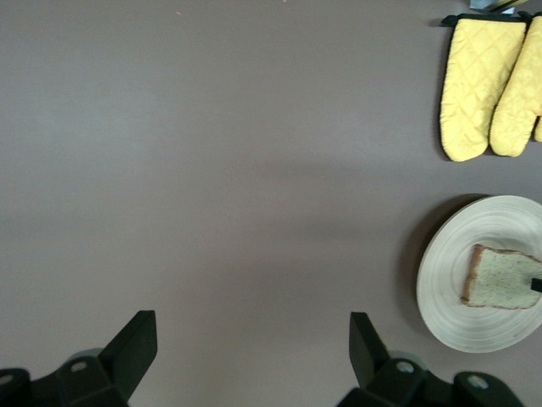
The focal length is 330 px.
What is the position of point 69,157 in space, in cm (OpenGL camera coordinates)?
(-29.8, 7.2, -47.4)

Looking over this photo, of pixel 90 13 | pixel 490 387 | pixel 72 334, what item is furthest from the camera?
pixel 72 334

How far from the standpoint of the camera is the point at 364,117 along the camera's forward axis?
0.539 m

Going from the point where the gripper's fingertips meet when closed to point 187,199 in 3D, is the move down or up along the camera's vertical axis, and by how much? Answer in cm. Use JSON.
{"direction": "up", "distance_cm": 7.4}

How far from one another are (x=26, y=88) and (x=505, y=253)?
813mm

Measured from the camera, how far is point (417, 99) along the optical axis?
0.549 metres

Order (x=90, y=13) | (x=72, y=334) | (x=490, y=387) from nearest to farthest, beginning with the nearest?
(x=490, y=387) → (x=90, y=13) → (x=72, y=334)

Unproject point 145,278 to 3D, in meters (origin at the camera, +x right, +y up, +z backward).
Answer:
(-0.206, -0.114, -0.523)

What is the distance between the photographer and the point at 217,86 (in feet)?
1.612

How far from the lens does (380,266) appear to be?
594 mm

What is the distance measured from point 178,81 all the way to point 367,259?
42.9 centimetres

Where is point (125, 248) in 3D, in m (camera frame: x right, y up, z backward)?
(-0.231, -0.064, -0.510)

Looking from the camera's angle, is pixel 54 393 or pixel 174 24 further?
pixel 174 24

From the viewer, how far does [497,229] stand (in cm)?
59.5

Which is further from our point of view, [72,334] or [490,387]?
[72,334]

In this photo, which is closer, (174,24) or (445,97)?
(174,24)

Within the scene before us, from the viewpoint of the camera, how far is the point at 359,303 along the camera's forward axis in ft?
1.966

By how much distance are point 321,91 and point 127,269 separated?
1.366 ft

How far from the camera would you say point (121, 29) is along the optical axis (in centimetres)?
45.7

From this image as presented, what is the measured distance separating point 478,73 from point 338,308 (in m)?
0.465

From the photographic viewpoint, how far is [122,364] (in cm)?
11.8

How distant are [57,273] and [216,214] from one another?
0.847 ft

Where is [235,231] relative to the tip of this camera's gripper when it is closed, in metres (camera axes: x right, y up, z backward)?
(-0.053, 0.023, -0.370)

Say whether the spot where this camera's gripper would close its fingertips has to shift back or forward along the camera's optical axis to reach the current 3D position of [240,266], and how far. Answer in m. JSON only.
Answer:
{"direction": "forward", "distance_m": 0.383}

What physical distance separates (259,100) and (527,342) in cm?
73.9

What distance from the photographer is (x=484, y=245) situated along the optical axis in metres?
0.603

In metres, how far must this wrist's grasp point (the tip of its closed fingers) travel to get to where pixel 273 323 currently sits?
0.436
